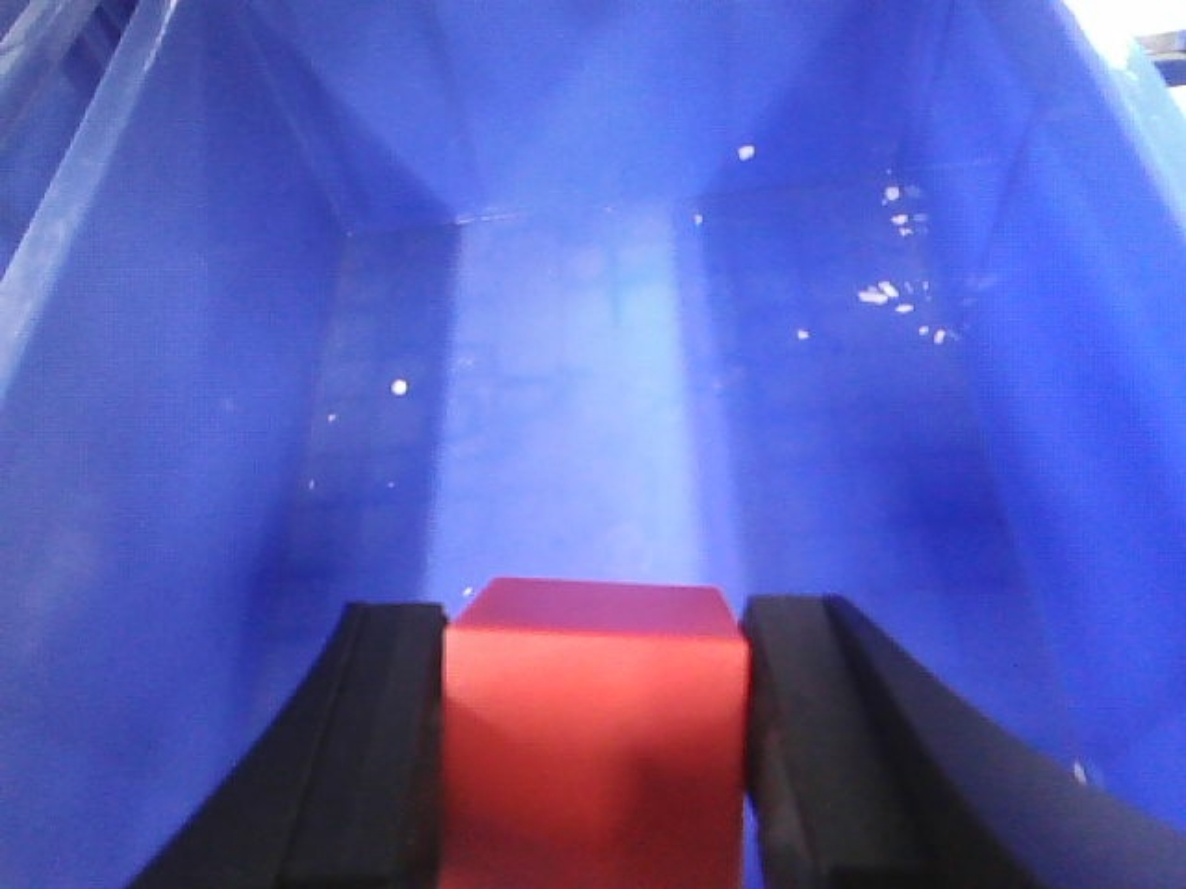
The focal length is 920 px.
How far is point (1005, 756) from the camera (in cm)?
7.6
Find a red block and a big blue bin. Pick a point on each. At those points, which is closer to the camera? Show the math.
Red block: pixel (595, 695), depth ≈ 9.4 cm
Big blue bin: pixel (410, 300), depth ≈ 49.1 cm
Comparison: 9.4 < 49.1
Closer to the camera: red block
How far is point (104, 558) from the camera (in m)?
0.29
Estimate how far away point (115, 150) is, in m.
0.32
